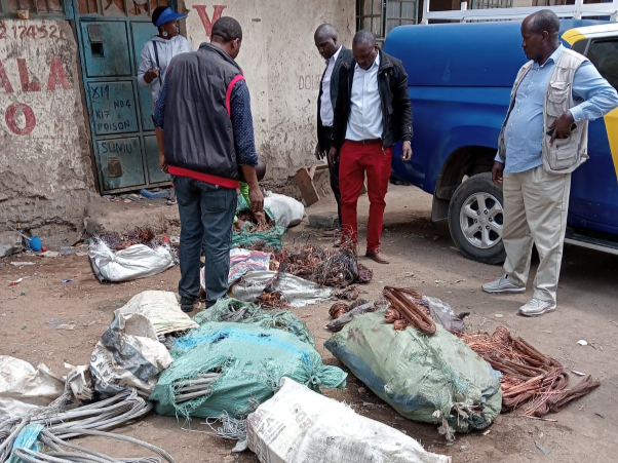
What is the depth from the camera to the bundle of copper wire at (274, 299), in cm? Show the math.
Edge pixels: (257, 302), (286, 301)
Actual size across the view ~ 22.5 cm
Size in the image = sqrt((286 - 257)**2 + (302 - 301)**2) = 29 px
Focal length ~ 590 px
Distance = focal length * actual size / size in the image = 590 * 22.5 / 29 = 457.8 cm
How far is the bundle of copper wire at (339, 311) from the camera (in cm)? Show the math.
Edge pixels: (329, 316), (347, 304)
Actual size across the view ~ 16.1 cm
Size in the image = sqrt((347 - 329)**2 + (316 - 304)**2) = 22 px
Distance = focal length * actual size / size in the image = 590 * 16.1 / 22 = 431.8 cm
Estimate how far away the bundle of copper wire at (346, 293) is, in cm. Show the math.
Edge pixels: (335, 298), (359, 290)
Actual size across the view ~ 20.8 cm
Size in the image = sqrt((359 - 335)**2 + (298 - 290)**2) = 25 px
Distance = focal length * actual size / size in the image = 590 * 20.8 / 25 = 490.9 cm
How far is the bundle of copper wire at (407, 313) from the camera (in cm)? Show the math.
Edge pixels: (387, 286), (432, 335)
Actual size across the view ~ 39.5 cm
Size in the image = sqrt((432 - 387)**2 + (335 - 286)**2) = 67 px
Distance = focal length * actual size / size in the image = 590 * 39.5 / 67 = 347.8 cm
